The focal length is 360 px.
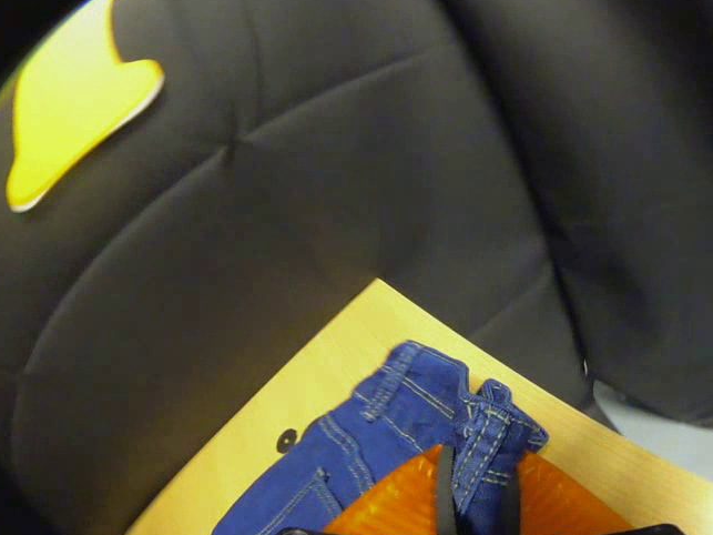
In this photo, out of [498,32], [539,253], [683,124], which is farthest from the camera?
[539,253]

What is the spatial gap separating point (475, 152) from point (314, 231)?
226 mm

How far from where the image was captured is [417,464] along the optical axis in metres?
0.112

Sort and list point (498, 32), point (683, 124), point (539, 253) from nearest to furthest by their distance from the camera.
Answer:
point (683, 124)
point (498, 32)
point (539, 253)

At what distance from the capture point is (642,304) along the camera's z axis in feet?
1.212

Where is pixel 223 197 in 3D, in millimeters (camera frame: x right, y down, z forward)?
(-124, -72, 303)

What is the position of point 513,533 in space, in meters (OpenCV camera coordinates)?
(0.033, 0.076, 0.059)

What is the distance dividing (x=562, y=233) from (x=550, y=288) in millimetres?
113

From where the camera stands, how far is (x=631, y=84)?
22.2cm

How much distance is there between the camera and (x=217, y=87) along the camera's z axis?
0.266 m

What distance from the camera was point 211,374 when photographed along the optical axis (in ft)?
1.128

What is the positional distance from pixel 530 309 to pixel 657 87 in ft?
1.288

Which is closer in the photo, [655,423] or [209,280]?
[209,280]

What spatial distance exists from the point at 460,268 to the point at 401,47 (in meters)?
0.314

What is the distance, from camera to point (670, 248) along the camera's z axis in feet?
0.957

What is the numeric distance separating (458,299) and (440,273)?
4.8 cm

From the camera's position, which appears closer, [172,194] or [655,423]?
[172,194]

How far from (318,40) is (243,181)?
0.172 m

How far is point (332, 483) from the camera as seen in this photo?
6.07 inches

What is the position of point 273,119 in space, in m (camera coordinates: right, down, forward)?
(-0.086, -0.152, 0.298)

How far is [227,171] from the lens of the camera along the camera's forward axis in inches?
11.72

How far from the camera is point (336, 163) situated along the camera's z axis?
1.120 ft
